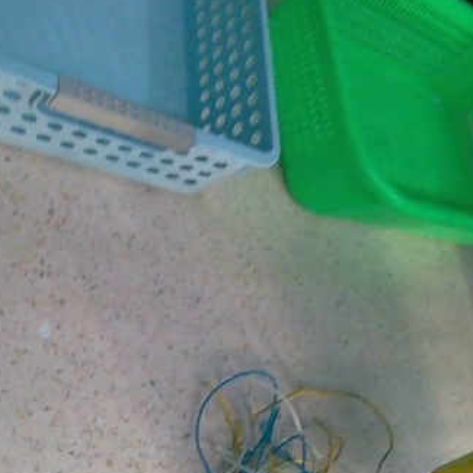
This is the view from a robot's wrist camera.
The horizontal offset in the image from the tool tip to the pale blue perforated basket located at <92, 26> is 2.9 inches to the left.
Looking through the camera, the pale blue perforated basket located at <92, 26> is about 15.6 inches away.
